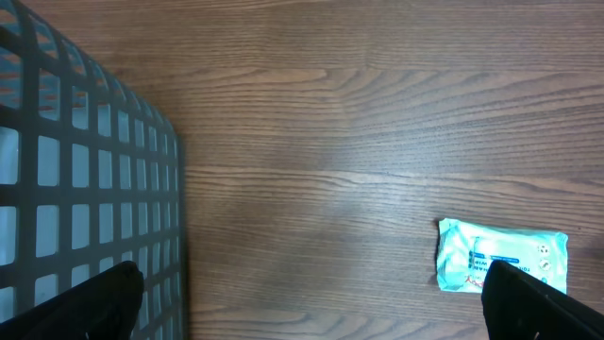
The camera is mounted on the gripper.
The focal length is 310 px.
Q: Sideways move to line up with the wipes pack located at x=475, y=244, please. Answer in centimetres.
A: 17.7 to the right
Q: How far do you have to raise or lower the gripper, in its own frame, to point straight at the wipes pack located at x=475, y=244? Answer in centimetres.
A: 13.4 down
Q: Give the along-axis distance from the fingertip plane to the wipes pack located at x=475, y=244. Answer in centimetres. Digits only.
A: 17.9
